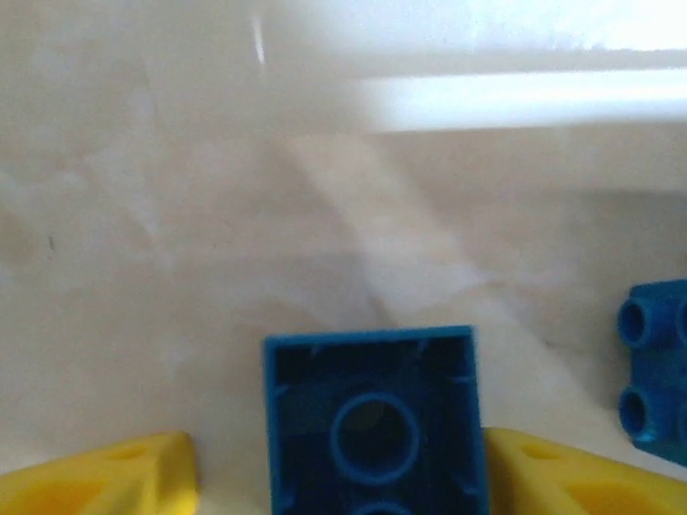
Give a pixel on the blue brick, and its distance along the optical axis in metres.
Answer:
[375,456], 0.085 metres

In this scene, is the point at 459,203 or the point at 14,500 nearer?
the point at 14,500

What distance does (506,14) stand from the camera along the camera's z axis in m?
0.108

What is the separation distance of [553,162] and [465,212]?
21 mm

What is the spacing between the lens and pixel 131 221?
0.098 meters

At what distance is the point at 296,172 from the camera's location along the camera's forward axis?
10.1cm

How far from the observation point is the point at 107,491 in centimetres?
6.5

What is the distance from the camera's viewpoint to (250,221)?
99 millimetres

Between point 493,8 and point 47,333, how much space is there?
11.3 centimetres

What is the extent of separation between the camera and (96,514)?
0.060 metres

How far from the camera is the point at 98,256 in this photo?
0.097m

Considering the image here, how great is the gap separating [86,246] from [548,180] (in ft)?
0.307

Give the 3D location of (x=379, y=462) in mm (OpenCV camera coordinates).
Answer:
(6, 34, 83)

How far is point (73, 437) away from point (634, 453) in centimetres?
10.7

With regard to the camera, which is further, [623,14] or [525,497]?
[623,14]

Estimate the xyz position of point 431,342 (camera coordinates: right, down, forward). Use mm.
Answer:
(15, 14, 85)

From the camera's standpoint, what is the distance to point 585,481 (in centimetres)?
7.1
